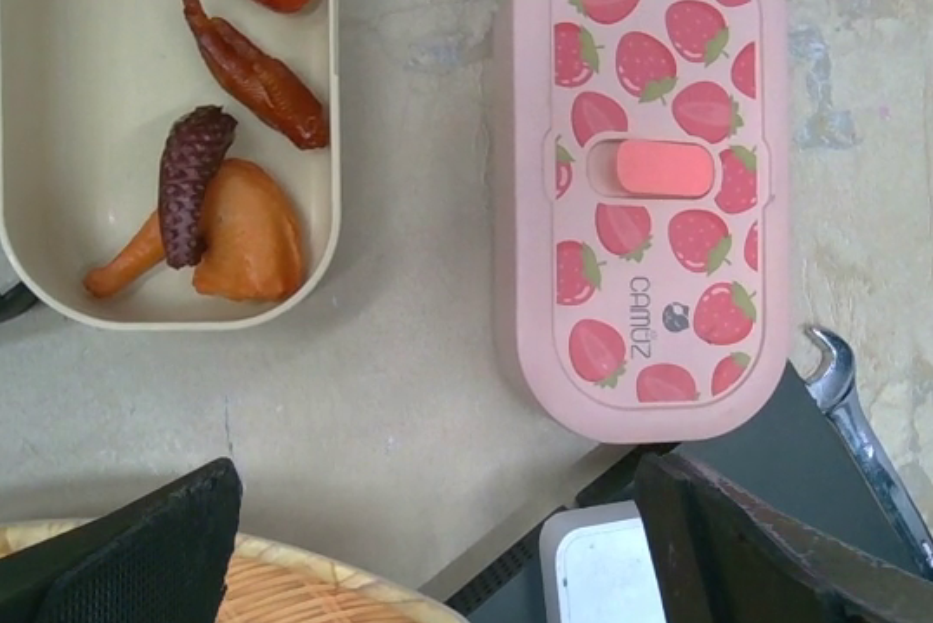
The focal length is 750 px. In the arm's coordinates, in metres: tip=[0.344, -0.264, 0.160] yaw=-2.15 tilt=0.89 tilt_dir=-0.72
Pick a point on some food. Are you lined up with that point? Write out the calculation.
Food: at (252, 240)
Where the gripper would land if lowered straight down: (402, 416)
Offset right in the picture ≈ -0.055 m
Offset up in the picture ≈ 0.062 m
Picture right, in the arm's axes = (cos(yaw), sin(yaw)) = (cos(-2.15), sin(-2.15)) = (-0.547, -0.837)
Picture up, in the arm's axes = (-sin(yaw), cos(yaw)) = (0.837, -0.547)
Move = offset right × picture right + offset up × picture up = -0.055 × (-0.547, -0.837) + 0.062 × (0.837, -0.547) = (0.082, 0.012) m
New position = tip + move = (0.344, -0.264) + (0.082, 0.012) = (0.426, -0.252) m
Distance to move = √(0.082² + 0.012²) = 0.083 m
Lined up (within 0.02 m)? 0.083 ≥ 0.02, so no
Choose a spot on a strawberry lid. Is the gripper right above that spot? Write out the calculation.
Strawberry lid: at (651, 268)
Where the gripper would land if lowered straight down: (402, 416)
Offset right in the picture ≈ 0.080 m
Offset up in the picture ≈ 0.055 m
Picture right, in the arm's axes = (cos(yaw), sin(yaw)) = (cos(-2.15), sin(-2.15)) = (-0.547, -0.837)
Picture up, in the arm's axes = (-sin(yaw), cos(yaw)) = (0.837, -0.547)
Move = offset right × picture right + offset up × picture up = 0.080 × (-0.547, -0.837) + 0.055 × (0.837, -0.547) = (0.002, -0.097) m
New position = tip + move = (0.344, -0.264) + (0.002, -0.097) = (0.346, -0.361) m
Distance to move = √(0.002² + (-0.097)²) = 0.097 m
Lined up (within 0.02 m)? 0.097 ≥ 0.02, so no
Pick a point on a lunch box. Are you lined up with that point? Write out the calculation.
Lunch box: at (78, 94)
Where the gripper would land if lowered straight down: (402, 416)
Offset right in the picture ≈ -0.118 m
Offset up in the picture ≈ 0.115 m
Picture right, in the arm's axes = (cos(yaw), sin(yaw)) = (cos(-2.15), sin(-2.15)) = (-0.547, -0.837)
Picture up, in the arm's axes = (-sin(yaw), cos(yaw)) = (0.837, -0.547)
Move = offset right × picture right + offset up × picture up = -0.118 × (-0.547, -0.837) + 0.115 × (0.837, -0.547) = (0.161, 0.036) m
New position = tip + move = (0.344, -0.264) + (0.161, 0.036) = (0.505, -0.228) m
Distance to move = √(0.161² + 0.036²) = 0.165 m
Lined up (within 0.02 m)? 0.165 ≥ 0.02, so no
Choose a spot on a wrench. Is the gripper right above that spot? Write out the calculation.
Wrench: at (864, 443)
Where the gripper would land if lowered straight down: (402, 416)
Offset right in the picture ≈ 0.204 m
Offset up in the picture ≈ -0.012 m
Picture right, in the arm's axes = (cos(yaw), sin(yaw)) = (cos(-2.15), sin(-2.15)) = (-0.547, -0.837)
Picture up, in the arm's axes = (-sin(yaw), cos(yaw)) = (0.837, -0.547)
Move = offset right × picture right + offset up × picture up = 0.204 × (-0.547, -0.837) + (-0.012) × (0.837, -0.547) = (-0.122, -0.164) m
New position = tip + move = (0.344, -0.264) + (-0.122, -0.164) = (0.222, -0.428) m
Distance to move = √((-0.122)² + (-0.164)²) = 0.204 m
Lined up (within 0.02 m)? 0.204 ≥ 0.02, so no
